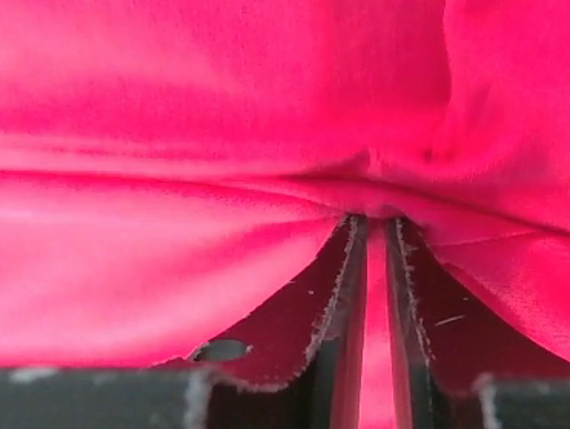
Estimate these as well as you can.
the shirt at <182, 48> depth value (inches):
5.5
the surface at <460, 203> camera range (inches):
5.3
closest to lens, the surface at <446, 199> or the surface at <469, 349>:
surface at <469, 349>
